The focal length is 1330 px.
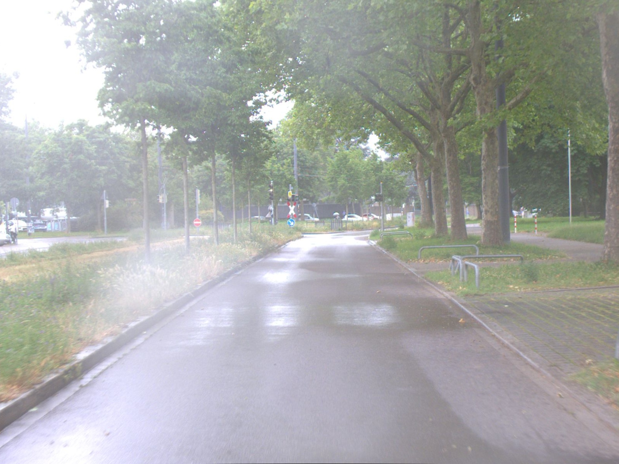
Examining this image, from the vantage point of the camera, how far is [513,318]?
17.2 meters

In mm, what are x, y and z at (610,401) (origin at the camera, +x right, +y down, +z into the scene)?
(2364, 1321, 10394)

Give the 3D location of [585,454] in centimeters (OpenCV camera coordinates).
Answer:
(176, 141, 846)

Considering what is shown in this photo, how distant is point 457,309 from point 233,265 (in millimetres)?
11748

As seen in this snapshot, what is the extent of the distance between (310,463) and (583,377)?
436cm

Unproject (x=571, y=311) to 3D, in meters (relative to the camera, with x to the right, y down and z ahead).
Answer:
(3.60, 1.08, 18.15)

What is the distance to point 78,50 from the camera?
23.9 metres

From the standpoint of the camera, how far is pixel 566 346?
557 inches

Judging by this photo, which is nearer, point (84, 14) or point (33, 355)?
point (33, 355)

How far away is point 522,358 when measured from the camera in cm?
1359

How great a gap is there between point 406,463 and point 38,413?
3.16 metres

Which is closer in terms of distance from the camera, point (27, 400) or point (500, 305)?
point (27, 400)

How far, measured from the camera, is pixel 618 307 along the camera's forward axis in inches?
734

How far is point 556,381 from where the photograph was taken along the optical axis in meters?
11.8

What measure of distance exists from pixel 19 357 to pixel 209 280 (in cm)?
1431

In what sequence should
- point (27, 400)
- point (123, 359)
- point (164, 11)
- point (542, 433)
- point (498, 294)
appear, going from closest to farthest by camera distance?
point (542, 433) < point (27, 400) < point (123, 359) < point (498, 294) < point (164, 11)

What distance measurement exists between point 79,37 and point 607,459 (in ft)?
57.1

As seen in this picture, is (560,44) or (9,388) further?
(560,44)

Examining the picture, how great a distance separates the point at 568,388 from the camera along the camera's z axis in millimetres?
11241

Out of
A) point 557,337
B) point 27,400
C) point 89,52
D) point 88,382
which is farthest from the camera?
point 89,52

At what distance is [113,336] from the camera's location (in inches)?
570

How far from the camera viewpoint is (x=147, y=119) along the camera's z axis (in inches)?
904

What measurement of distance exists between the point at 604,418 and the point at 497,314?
27.1 feet
